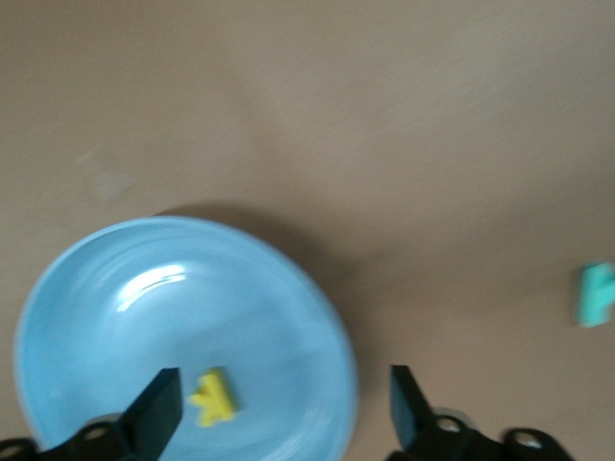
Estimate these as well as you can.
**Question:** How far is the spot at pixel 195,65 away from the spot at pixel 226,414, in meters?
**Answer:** Somewhere around 0.205 m.

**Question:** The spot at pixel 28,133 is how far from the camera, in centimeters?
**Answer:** 21.7 cm, roughly.

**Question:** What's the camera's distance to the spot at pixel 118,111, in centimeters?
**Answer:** Maybe 21.0 cm.

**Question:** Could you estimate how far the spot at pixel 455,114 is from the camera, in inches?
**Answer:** Roughly 7.7 in.

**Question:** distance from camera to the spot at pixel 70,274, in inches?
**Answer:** Estimated at 8.4 in.

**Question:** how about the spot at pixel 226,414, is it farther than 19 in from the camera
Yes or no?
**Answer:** No.

